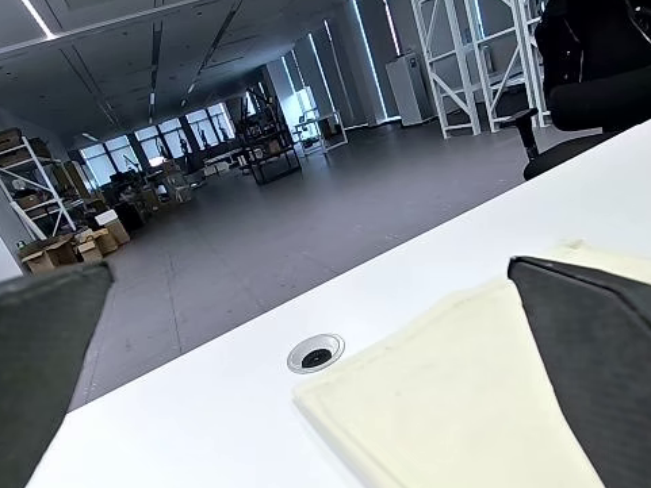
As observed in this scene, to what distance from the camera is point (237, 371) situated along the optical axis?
434 millimetres

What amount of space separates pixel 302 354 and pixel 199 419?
113mm

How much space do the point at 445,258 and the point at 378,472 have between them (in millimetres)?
307

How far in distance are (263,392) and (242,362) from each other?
0.067 metres

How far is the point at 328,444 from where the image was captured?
0.982ft

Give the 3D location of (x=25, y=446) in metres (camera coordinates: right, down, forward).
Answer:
(-0.048, 0.032, 0.065)

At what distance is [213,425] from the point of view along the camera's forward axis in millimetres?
366

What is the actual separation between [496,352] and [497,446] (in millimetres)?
94

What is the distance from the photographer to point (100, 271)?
3.55 inches

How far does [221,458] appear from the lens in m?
0.323

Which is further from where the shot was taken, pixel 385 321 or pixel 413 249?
pixel 413 249

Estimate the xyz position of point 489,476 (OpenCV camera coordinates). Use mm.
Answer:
(96, 137, 233)

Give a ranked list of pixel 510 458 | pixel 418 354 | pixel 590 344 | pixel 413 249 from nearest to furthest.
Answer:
1. pixel 590 344
2. pixel 510 458
3. pixel 418 354
4. pixel 413 249

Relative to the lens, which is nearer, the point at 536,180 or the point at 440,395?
the point at 440,395

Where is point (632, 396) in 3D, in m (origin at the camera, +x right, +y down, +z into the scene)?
(0.044, 0.022, 0.057)

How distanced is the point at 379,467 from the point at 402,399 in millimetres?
61

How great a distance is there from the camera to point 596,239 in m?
0.435

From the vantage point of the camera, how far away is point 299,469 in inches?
11.29

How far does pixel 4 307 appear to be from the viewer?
62 millimetres

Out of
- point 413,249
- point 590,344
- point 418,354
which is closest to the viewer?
point 590,344

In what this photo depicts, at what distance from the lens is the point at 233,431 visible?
34.9cm

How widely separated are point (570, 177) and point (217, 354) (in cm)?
59.6

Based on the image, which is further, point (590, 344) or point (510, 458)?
point (510, 458)
